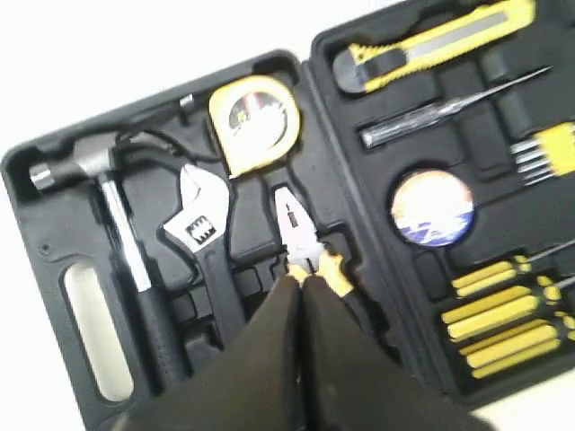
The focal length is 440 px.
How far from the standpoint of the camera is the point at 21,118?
33.3 centimetres

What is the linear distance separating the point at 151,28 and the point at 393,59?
18.3 centimetres

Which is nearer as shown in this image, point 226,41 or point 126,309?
point 126,309

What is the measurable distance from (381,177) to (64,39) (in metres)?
0.259

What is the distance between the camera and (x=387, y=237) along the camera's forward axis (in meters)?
0.302

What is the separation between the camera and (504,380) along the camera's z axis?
299mm

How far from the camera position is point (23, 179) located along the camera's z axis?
1.008ft

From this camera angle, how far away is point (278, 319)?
0.297 feet

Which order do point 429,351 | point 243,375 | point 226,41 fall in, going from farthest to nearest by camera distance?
point 226,41
point 429,351
point 243,375

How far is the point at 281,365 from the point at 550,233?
0.295 m

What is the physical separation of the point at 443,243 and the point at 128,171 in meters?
0.221

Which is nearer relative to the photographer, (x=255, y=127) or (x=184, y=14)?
(x=255, y=127)

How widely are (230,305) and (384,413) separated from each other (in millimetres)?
250

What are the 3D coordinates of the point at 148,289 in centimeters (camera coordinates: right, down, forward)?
(-9.3, 6.2, 30.0)

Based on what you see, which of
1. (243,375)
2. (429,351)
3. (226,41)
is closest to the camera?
(243,375)

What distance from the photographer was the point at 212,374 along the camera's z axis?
69 mm

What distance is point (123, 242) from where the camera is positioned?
0.991ft

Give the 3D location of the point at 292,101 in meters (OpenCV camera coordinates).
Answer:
(0.004, -0.066, 0.305)

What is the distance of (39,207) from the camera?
0.302m

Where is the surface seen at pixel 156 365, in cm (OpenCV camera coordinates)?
(-8.6, 11.1, 29.4)

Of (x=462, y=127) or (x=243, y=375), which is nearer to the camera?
(x=243, y=375)

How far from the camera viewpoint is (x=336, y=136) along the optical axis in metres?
0.307

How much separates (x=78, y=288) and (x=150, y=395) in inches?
3.57
